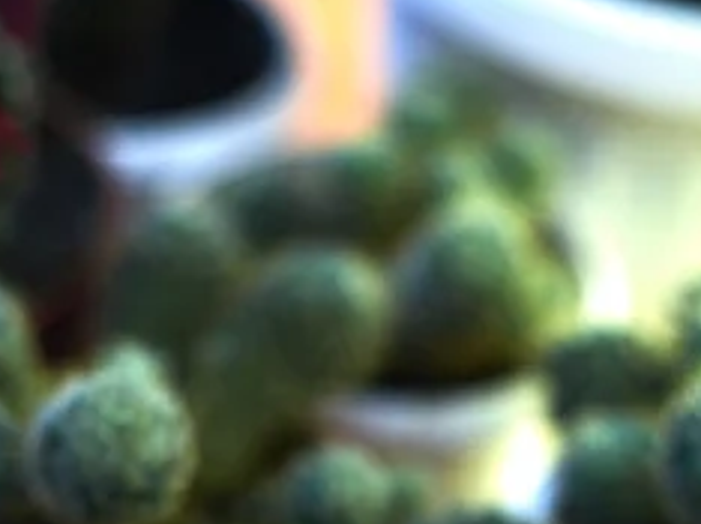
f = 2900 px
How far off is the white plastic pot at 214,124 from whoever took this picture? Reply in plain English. Estimated at 24.1 inches.
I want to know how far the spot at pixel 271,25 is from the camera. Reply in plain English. Somewhere near 25.3 inches.
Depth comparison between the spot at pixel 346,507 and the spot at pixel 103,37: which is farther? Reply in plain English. The spot at pixel 103,37, it's more distant.
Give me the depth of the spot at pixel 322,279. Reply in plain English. 19.3 inches, roughly.
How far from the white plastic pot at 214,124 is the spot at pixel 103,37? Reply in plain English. Somewhere around 1.8 inches.
